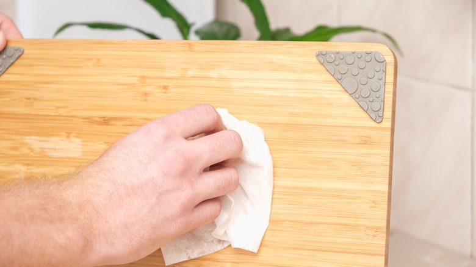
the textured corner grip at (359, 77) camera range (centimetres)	59.5
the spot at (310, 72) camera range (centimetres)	60.4
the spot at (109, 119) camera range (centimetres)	64.0
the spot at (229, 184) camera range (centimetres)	58.2
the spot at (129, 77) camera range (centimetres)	64.1
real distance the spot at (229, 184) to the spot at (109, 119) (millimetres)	126
